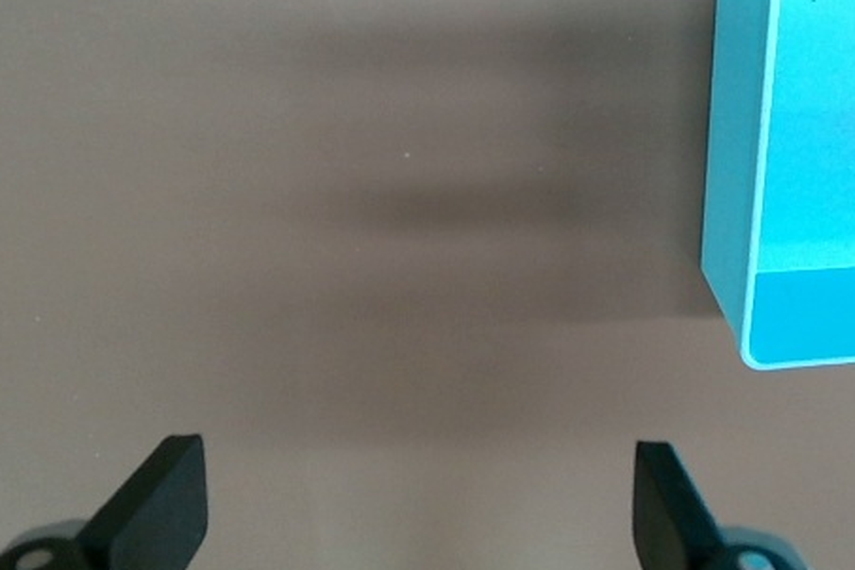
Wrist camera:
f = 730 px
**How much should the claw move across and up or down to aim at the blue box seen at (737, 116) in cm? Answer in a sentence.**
Translate 16.1 cm right and 7.4 cm up.

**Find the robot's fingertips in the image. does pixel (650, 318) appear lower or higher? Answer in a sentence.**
Pixel (650, 318) is higher in the image.

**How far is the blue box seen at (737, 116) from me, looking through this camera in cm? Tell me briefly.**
Roughly 41.2 cm.

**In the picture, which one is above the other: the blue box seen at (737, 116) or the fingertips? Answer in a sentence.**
In the picture, the blue box seen at (737, 116) is above the fingertips.

